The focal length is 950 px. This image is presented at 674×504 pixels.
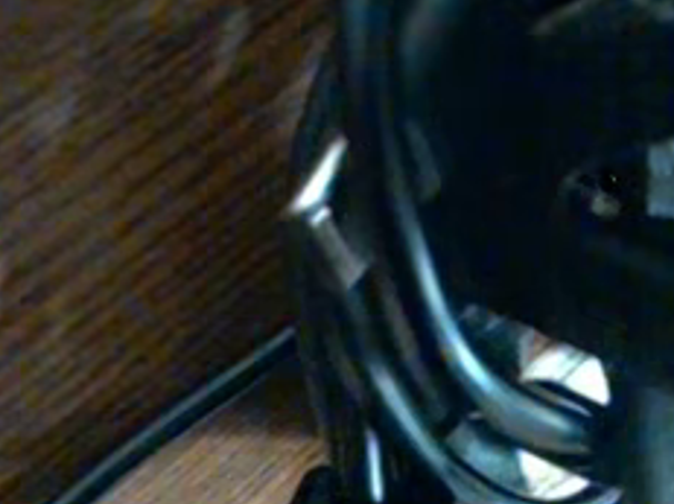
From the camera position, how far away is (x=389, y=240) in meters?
0.081

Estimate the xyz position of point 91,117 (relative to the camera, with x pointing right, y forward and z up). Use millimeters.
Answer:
(-21, 83, 12)

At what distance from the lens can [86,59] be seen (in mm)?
81

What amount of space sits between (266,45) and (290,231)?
0.018 m

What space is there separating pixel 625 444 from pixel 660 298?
2.3 centimetres

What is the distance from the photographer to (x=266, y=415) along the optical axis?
10.4 centimetres

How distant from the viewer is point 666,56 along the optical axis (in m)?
0.058

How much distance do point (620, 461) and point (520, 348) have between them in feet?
0.049

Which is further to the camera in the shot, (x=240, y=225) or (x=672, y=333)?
(x=240, y=225)

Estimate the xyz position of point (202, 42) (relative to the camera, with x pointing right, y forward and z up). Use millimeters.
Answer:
(-12, 86, 19)

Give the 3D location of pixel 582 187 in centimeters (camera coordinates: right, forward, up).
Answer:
(1.8, 6.9, 0.5)

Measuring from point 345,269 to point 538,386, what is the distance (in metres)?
0.023

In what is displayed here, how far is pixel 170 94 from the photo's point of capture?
86 millimetres

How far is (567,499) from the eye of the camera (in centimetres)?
10.3

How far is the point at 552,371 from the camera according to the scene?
0.106 meters

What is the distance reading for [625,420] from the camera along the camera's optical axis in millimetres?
83

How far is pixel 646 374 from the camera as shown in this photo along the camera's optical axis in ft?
0.229

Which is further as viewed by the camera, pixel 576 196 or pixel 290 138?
pixel 290 138

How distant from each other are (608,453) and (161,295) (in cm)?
4.6

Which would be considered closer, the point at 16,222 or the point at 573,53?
the point at 573,53

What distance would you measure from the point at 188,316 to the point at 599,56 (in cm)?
5.0
